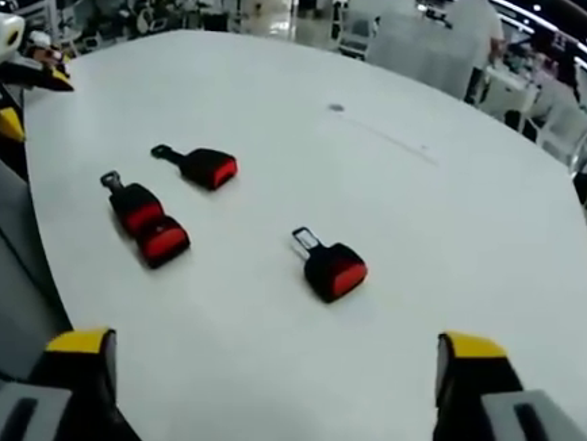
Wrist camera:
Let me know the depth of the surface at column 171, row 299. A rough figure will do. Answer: approximately 24cm
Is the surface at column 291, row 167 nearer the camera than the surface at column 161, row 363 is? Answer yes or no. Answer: no
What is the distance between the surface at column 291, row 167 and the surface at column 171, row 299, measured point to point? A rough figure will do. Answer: approximately 26cm
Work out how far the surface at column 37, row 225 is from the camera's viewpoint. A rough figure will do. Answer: approximately 28cm
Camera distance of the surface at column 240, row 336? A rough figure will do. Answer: approximately 23cm
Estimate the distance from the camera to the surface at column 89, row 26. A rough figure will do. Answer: approximately 311cm
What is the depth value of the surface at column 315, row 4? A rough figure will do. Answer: approximately 393cm
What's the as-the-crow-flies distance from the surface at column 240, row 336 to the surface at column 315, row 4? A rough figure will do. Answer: approximately 534cm
